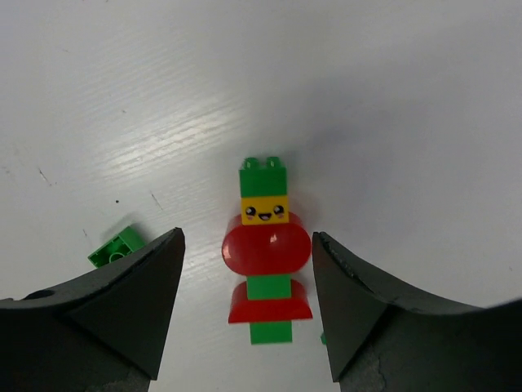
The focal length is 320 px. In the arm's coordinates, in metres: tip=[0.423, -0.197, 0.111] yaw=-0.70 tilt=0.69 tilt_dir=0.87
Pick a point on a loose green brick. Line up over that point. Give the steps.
Loose green brick: pixel (118, 245)
Going straight down, the gripper lands at: (251, 205)
Error right in the image ~ -0.100 m
Error up in the image ~ -0.035 m
Image right, in the arm's axes = (cos(yaw), sin(yaw)) = (cos(-0.70), sin(-0.70)) = (0.765, -0.644)
Image up, in the arm's axes = (-sin(yaw), cos(yaw)) = (0.644, 0.765)
Move = error right * image right + error up * image up = -0.100 * (0.765, -0.644) + (-0.035) * (0.644, 0.765) = (-0.099, 0.038) m
Goal = tip + move = (0.423, -0.197) + (-0.099, 0.038) = (0.324, -0.159) m
Length of the move = sqrt((-0.099)**2 + 0.038**2) = 0.106 m
Lined up before the move (within 0.02 m)? 0.106 >= 0.02, so no
